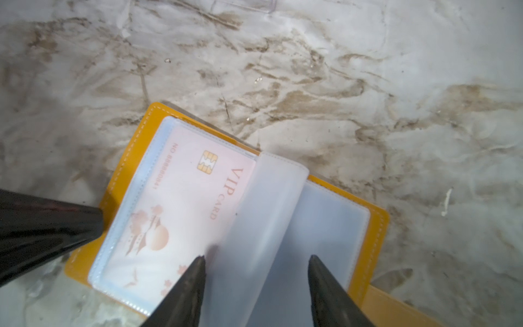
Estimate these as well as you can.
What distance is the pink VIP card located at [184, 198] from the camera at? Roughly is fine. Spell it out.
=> Four inches
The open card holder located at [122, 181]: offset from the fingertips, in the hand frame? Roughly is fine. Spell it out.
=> Left by three inches, up by one inch, forward by one inch
